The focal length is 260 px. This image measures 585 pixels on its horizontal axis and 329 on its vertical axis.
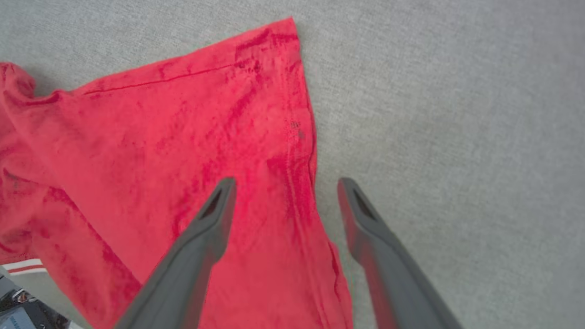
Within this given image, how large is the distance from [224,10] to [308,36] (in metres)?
0.071

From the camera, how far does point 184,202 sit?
18.6cm

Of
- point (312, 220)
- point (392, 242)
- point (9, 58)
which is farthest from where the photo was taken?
point (9, 58)

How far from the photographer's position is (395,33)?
202 millimetres

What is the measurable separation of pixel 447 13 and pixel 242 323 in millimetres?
284

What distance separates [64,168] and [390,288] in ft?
0.748

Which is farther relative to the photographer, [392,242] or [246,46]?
[246,46]

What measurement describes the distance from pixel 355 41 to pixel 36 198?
286 millimetres

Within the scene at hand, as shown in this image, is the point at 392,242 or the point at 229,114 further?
the point at 229,114

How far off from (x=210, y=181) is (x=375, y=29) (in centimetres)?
17.2

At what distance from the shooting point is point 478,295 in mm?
190

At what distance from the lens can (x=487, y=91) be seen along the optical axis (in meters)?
0.197

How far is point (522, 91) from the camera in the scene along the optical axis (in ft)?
0.646

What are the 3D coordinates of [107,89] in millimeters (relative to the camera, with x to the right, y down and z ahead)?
(-149, -61, 200)

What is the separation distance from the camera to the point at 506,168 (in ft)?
0.633

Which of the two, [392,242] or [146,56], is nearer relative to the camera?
[392,242]

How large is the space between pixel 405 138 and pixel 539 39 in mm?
138

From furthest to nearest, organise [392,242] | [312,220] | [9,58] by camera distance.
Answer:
1. [9,58]
2. [312,220]
3. [392,242]

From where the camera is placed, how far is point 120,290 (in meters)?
0.182

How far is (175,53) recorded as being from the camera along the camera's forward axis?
0.204 m

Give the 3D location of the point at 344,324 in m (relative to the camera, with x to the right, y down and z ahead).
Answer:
(0.038, 0.117, 0.184)

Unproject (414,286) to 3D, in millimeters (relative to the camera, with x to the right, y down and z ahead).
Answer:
(31, 31, 66)

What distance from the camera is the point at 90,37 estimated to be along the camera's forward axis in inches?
8.23
